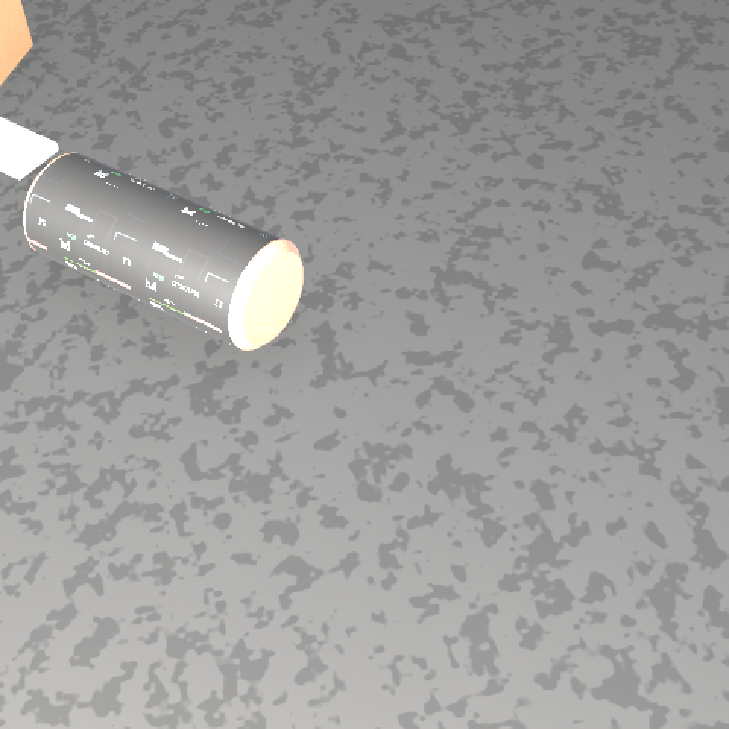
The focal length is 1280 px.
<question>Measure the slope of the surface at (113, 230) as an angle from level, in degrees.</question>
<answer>40</answer>
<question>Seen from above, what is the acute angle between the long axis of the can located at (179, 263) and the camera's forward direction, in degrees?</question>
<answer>53</answer>
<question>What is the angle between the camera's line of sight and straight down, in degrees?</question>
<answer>43</answer>
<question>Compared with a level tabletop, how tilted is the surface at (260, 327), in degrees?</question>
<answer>90</answer>
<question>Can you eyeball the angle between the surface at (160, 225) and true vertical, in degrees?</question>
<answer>73</answer>
